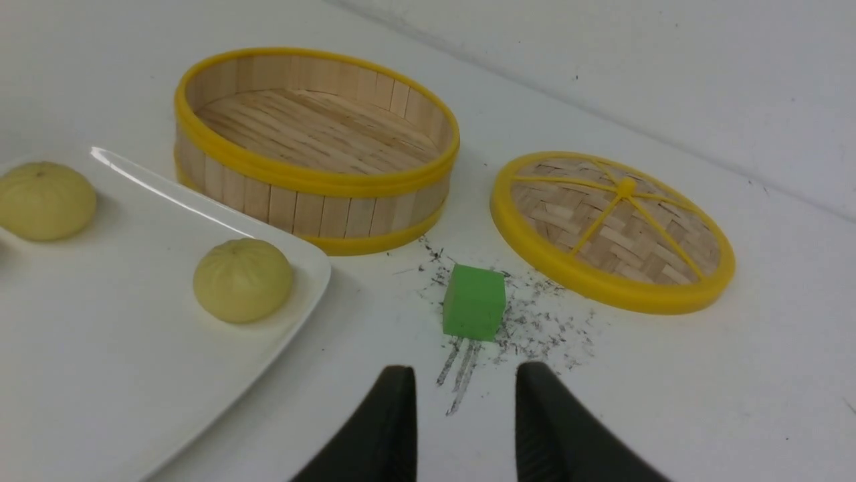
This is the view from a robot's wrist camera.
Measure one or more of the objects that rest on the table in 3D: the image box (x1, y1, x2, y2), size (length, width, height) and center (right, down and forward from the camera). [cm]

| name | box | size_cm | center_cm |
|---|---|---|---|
| green block | [443, 264, 506, 341] | [3.8, 2.9, 3.5] | [2.9, 4.4, 40.2] |

